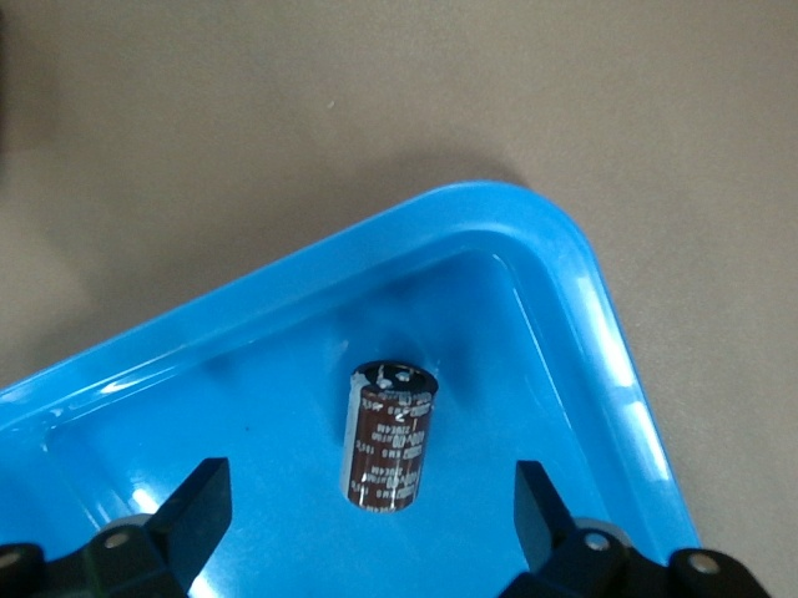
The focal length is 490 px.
> Which direction and how far sideways to align the fingertips with the dark brown cylindrical capacitor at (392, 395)?
0.007 m to the right.
